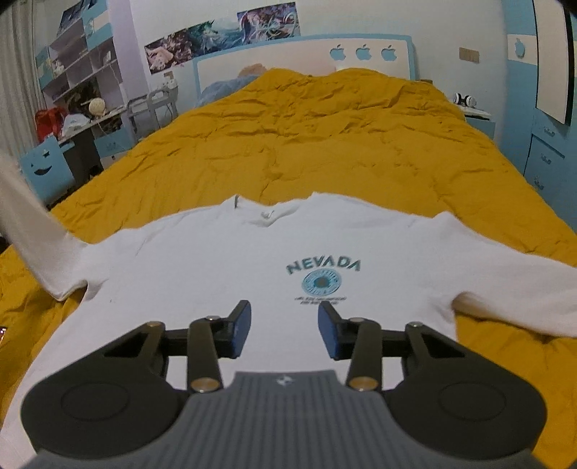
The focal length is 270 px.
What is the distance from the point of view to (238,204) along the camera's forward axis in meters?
0.507

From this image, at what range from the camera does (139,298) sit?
333 millimetres

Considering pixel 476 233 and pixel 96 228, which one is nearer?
pixel 476 233

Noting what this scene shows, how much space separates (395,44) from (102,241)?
6.070ft

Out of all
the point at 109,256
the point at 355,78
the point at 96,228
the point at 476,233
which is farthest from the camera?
the point at 355,78

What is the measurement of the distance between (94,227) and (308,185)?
1.721 ft

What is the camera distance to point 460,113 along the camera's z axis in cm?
93.9

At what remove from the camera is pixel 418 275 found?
0.958ft

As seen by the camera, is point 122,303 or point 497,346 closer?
point 497,346

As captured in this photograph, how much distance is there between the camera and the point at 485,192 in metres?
0.425

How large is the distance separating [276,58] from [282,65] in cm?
6.6

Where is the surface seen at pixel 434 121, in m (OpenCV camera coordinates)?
(0.571, -0.462, 0.831)

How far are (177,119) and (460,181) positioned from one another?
126.0 centimetres

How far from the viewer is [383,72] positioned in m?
1.394

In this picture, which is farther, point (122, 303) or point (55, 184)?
point (55, 184)

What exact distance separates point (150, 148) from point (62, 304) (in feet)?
2.767

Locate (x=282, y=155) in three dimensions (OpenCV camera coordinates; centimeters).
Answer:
(-0.2, -23.1, 68.3)

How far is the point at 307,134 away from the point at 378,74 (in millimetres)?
800

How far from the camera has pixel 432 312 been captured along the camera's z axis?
24.5 cm

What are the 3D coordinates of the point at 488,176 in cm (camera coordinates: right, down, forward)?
(47.3, -15.5, 47.9)

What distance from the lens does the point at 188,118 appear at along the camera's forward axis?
3.810ft

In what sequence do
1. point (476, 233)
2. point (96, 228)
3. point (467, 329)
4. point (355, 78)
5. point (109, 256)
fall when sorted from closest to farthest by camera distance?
point (467, 329), point (476, 233), point (109, 256), point (96, 228), point (355, 78)

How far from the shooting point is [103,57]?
1.464 metres
